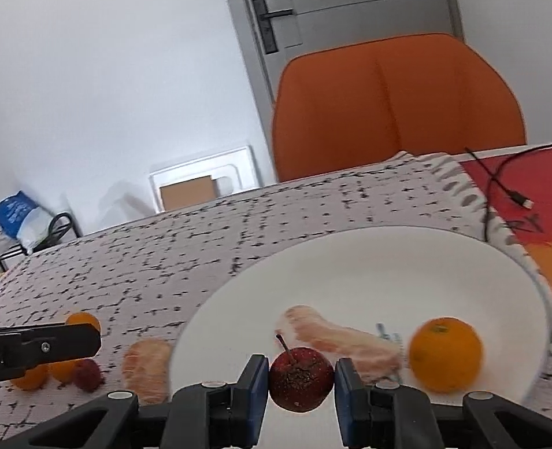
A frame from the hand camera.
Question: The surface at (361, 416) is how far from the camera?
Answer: 0.089 m.

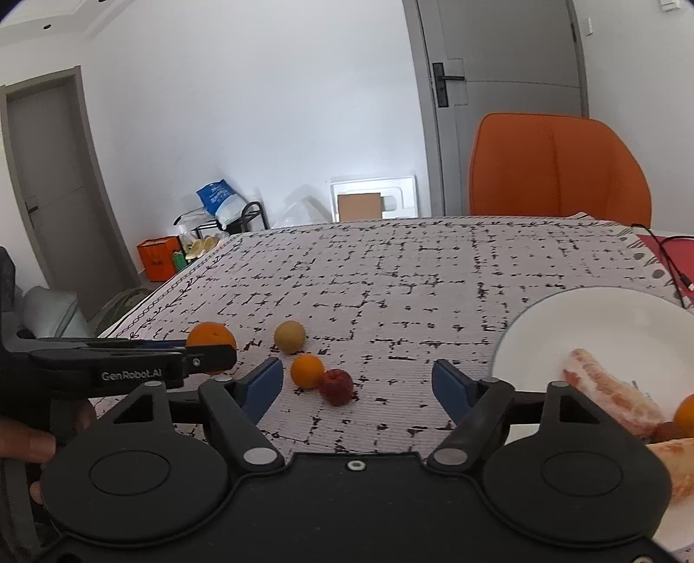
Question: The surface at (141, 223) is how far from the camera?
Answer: 2.232 m.

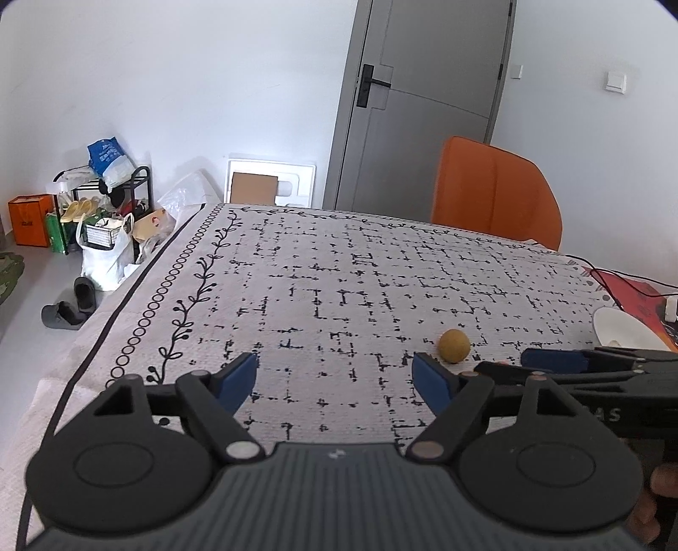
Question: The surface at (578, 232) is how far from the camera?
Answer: 0.950 m.

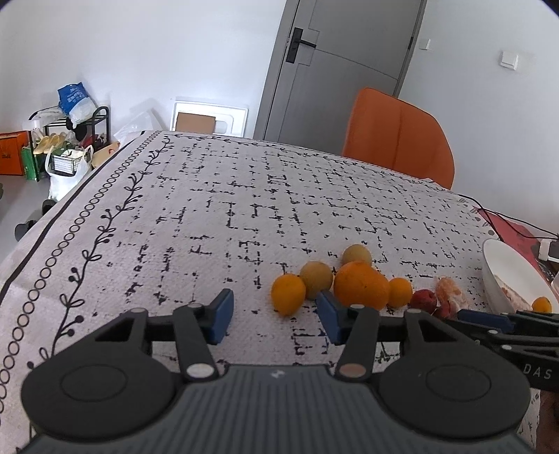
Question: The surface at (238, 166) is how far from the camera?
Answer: 0.329 m.

